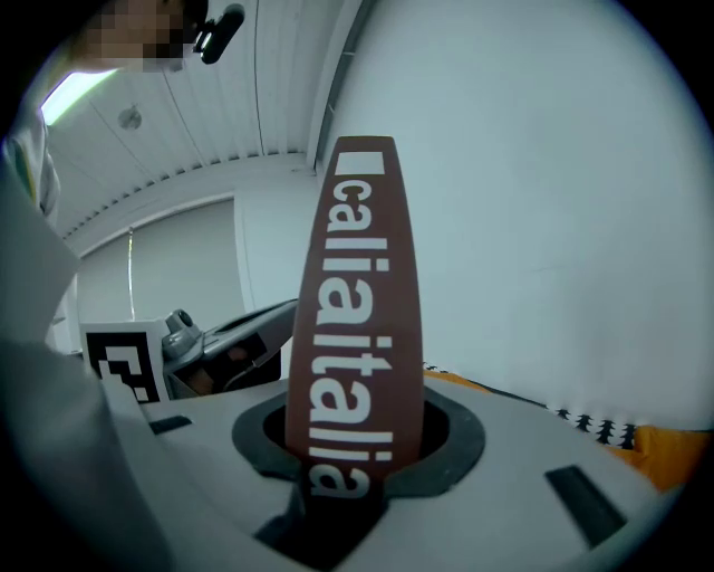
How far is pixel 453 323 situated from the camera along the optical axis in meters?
0.601

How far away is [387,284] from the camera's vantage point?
69 mm

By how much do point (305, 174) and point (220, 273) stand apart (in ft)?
5.074

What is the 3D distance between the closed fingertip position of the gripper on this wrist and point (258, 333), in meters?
0.079

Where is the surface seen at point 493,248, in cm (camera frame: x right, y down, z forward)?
(40.0, -11.2, 41.1)

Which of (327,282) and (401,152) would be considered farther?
(401,152)

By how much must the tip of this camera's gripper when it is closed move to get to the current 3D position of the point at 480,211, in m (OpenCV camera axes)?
(0.381, -0.282, 0.316)

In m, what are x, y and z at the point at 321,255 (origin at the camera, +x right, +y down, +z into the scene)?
(-0.016, -0.014, 0.075)

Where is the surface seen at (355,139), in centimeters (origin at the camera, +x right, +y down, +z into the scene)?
(-0.2, -11.7, 10.8)

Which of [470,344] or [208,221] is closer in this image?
[470,344]

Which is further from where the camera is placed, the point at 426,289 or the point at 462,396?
the point at 426,289

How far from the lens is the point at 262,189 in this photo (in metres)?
1.659

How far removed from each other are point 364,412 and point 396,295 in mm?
46

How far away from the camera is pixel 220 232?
5.199 feet

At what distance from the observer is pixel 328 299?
0.067 m

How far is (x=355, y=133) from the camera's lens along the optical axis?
96.4 cm

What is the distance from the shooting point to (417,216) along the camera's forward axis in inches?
26.35

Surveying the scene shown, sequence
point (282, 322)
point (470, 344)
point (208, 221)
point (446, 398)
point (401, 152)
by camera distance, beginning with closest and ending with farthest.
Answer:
point (446, 398), point (282, 322), point (470, 344), point (401, 152), point (208, 221)

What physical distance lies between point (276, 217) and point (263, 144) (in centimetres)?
88.7

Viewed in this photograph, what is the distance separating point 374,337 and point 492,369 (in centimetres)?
65.4

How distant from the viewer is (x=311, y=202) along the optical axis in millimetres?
1845

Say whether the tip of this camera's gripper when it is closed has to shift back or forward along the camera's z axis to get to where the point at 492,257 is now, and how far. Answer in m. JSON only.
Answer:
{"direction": "forward", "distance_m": 0.313}

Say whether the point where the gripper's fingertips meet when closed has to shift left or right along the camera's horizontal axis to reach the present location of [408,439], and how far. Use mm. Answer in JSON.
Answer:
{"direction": "right", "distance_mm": 25}

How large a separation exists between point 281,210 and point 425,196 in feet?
5.499

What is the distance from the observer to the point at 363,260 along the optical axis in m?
0.073

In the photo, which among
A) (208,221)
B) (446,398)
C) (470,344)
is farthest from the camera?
(208,221)

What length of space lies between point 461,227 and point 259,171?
2.259 metres
